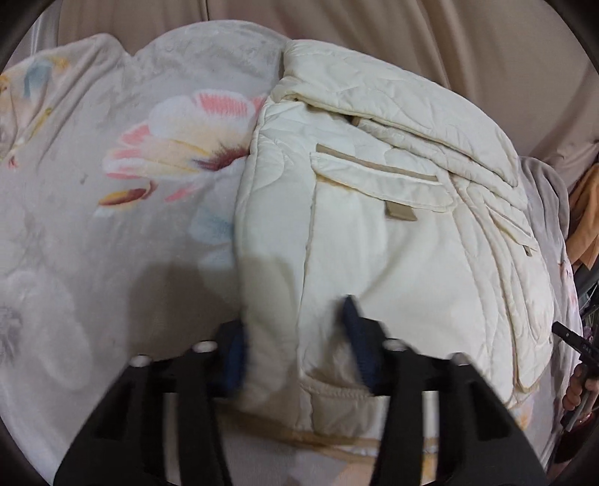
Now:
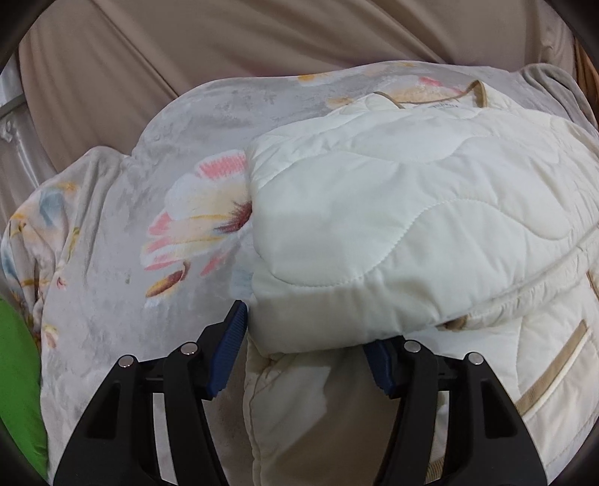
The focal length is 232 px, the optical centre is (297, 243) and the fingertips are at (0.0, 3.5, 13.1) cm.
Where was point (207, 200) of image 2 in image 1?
[194, 130]
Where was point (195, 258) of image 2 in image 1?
[163, 181]
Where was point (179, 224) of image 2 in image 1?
[157, 141]
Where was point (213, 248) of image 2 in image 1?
[185, 178]
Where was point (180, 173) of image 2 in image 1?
[177, 92]
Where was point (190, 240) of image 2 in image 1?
[164, 162]
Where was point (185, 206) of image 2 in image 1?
[170, 126]
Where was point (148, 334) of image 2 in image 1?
[89, 246]
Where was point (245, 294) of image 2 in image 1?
[207, 236]
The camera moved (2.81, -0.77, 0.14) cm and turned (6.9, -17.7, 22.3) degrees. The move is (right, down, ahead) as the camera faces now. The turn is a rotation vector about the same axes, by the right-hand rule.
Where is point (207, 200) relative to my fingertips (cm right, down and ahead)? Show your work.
Same point in image 1: (194, 130)
Lens distortion: too large to triangulate
Depth by eye ≈ 24.6 cm
Right of the camera ≈ -10.2 cm
Down from the camera ≈ -4.9 cm
Offset = (right, down, depth) − fingertips = (-10.2, -4.9, 24.6) − (0.0, 3.5, 13.1) = (-10.2, -8.4, 11.5) cm
Between the fingers? no
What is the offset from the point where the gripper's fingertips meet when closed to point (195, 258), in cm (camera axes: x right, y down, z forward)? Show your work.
Same point in image 1: (163, 181)
Lens distortion: too large to triangulate
Depth by eye ≈ 19.5 cm
Right of the camera ≈ -9.3 cm
Down from the camera ≈ 1.3 cm
Offset = (right, down, depth) − fingertips = (-9.3, 1.3, 19.5) − (0.0, 3.5, 13.1) = (-9.3, -2.2, 6.4) cm
Between the fingers? no
